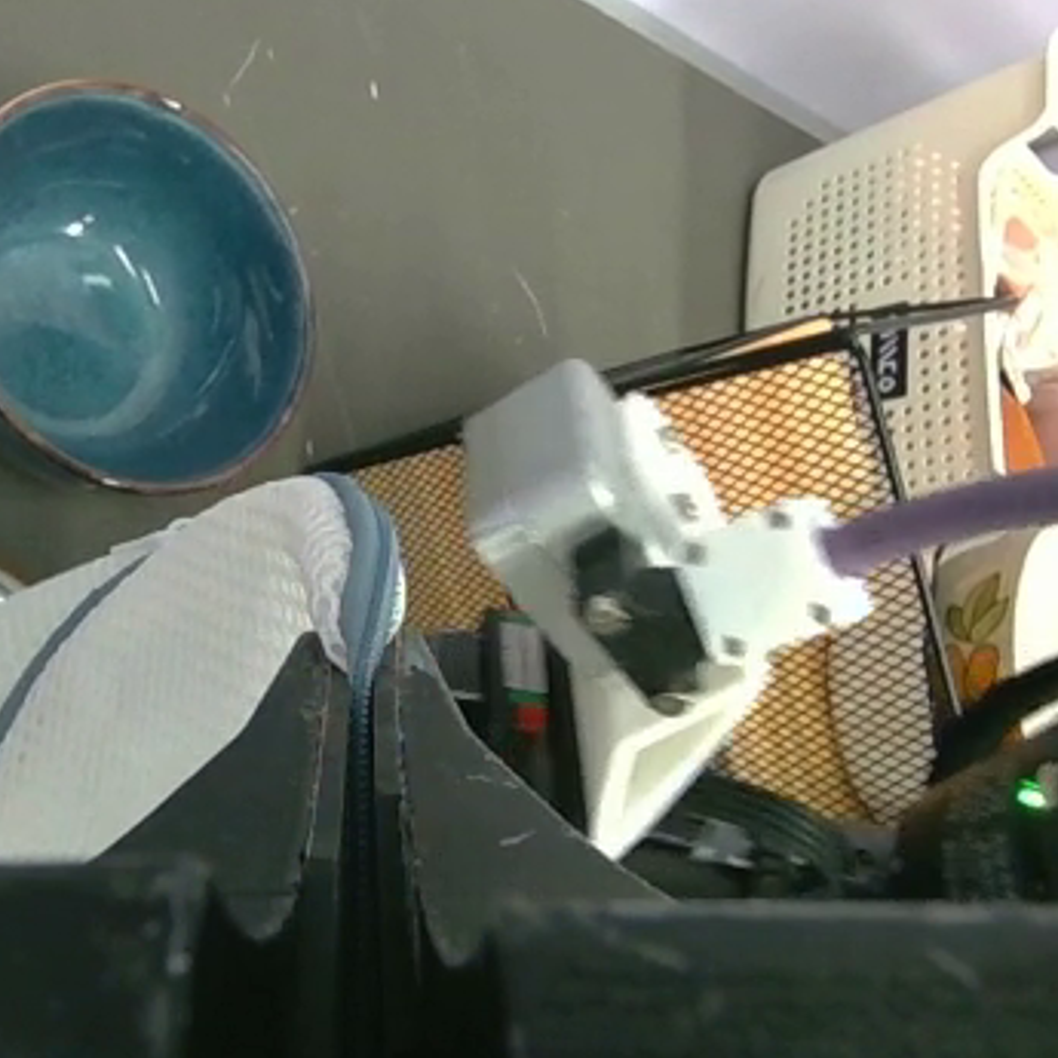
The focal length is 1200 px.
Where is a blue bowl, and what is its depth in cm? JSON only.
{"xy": [127, 308], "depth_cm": 45.3}
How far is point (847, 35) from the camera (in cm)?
81.4
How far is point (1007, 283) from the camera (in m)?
0.660
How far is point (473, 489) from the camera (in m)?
0.186
